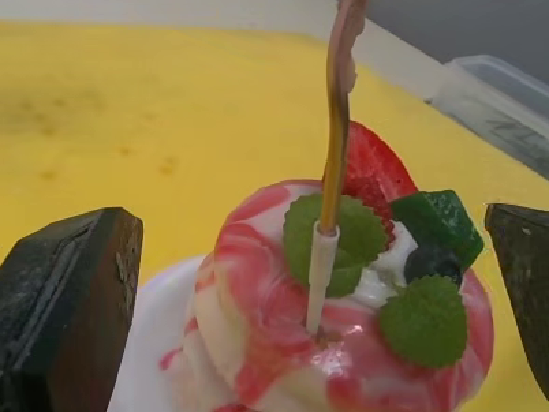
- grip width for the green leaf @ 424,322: 1.7 centimetres
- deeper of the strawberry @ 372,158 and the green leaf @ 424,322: the strawberry
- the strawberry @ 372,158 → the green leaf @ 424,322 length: 4.6 centimetres
